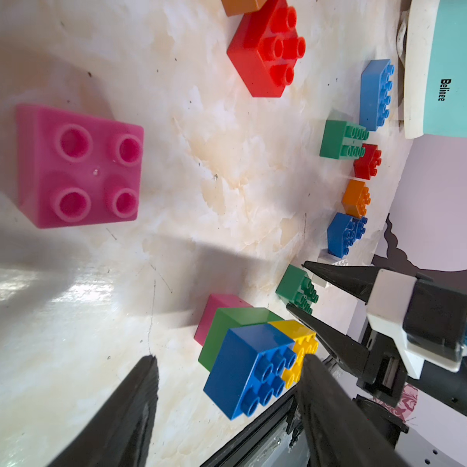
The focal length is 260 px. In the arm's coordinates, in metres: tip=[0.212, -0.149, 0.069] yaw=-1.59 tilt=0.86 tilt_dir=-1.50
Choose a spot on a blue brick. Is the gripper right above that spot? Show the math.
Blue brick: pixel (255, 355)
Spot straight below the gripper: (139, 302)
Error right in the image ≈ 0.023 m
Error up in the image ≈ -0.014 m
Image right, in the arm's axes = (cos(yaw), sin(yaw)) = (cos(-1.59), sin(-1.59)) = (-0.019, -1.000)
Image up, in the arm's axes = (-sin(yaw), cos(yaw)) = (1.000, -0.019)
Move = error right · image right + error up · image up = 0.023 · (-0.019, -1.000) + (-0.014) · (1.000, -0.019) = (-0.014, -0.023) m
New position = tip + move = (0.212, -0.149) + (-0.014, -0.023) = (0.198, -0.172) m
Distance to move = √((-0.014)² + (-0.023)²) = 0.027 m
Lined up (within 0.02 m)? 0.027 ≥ 0.02, so no
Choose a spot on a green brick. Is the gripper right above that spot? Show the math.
Green brick: pixel (297, 292)
Spot straight below the gripper: (139, 302)
Error right in the image ≈ 0.149 m
Error up in the image ≈ -0.070 m, after correcting for the viewing angle (in raw pixels, the point is above the landing spot)
Image right, in the arm's axes = (cos(yaw), sin(yaw)) = (cos(-1.59), sin(-1.59)) = (-0.019, -1.000)
Image up, in the arm's axes = (-sin(yaw), cos(yaw)) = (1.000, -0.019)
Move = error right · image right + error up · image up = 0.149 · (-0.019, -1.000) + (-0.070) · (1.000, -0.019) = (-0.073, -0.148) m
New position = tip + move = (0.212, -0.149) + (-0.073, -0.148) = (0.139, -0.297) m
Distance to move = √((-0.073)² + (-0.148)²) = 0.165 m
Lined up (within 0.02 m)? 0.165 ≥ 0.02, so no
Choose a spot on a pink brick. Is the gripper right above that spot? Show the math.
Pink brick: pixel (79, 153)
Spot straight below the gripper: (139, 302)
Error right in the image ≈ -0.022 m
Error up in the image ≈ 0.073 m
Image right, in the arm's axes = (cos(yaw), sin(yaw)) = (cos(-1.59), sin(-1.59)) = (-0.019, -1.000)
Image up, in the arm's axes = (-sin(yaw), cos(yaw)) = (1.000, -0.019)
Move = error right · image right + error up · image up = -0.022 · (-0.019, -1.000) + 0.073 · (1.000, -0.019) = (0.073, 0.021) m
New position = tip + move = (0.212, -0.149) + (0.073, 0.021) = (0.285, -0.128) m
Distance to move = √(0.073² + 0.021²) = 0.076 m
Lined up (within 0.02 m)? 0.076 ≥ 0.02, so no
